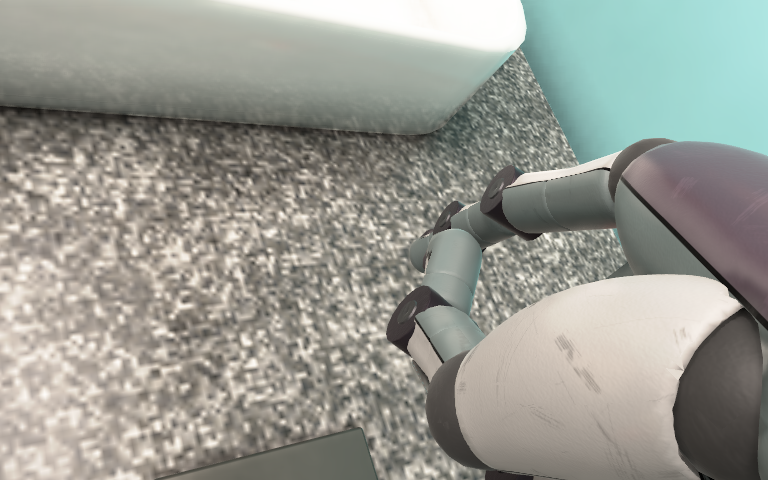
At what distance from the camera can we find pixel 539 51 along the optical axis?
621mm

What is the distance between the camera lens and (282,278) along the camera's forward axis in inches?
13.41

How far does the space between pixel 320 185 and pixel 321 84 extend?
5.9 cm

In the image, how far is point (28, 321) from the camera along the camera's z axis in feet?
0.874

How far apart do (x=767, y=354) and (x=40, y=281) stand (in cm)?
27.8

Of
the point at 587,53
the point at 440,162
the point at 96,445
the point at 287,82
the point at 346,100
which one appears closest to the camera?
the point at 96,445

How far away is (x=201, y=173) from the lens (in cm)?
34.7

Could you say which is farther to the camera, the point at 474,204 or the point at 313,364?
the point at 313,364

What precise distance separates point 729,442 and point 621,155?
2.75 inches

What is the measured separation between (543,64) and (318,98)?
1.044 ft

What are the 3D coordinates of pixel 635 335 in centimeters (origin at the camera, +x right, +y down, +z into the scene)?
(3.1, 1.2, 8.2)

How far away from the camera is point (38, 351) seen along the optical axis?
0.863 feet

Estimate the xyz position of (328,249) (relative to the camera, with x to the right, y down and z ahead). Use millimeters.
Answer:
(-31, 5, 366)

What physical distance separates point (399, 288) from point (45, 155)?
19.5 cm

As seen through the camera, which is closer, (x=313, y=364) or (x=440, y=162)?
(x=313, y=364)

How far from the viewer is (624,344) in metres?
0.082

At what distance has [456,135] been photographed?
481 mm

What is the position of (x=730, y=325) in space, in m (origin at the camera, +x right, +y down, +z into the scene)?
(0.041, 0.010, 0.078)

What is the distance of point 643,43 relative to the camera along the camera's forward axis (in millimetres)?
535

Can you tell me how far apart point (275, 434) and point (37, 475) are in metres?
0.096

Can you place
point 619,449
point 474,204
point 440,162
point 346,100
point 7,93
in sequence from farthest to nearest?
1. point 440,162
2. point 346,100
3. point 7,93
4. point 474,204
5. point 619,449

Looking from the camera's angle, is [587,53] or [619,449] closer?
[619,449]

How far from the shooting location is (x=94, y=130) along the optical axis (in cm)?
32.6
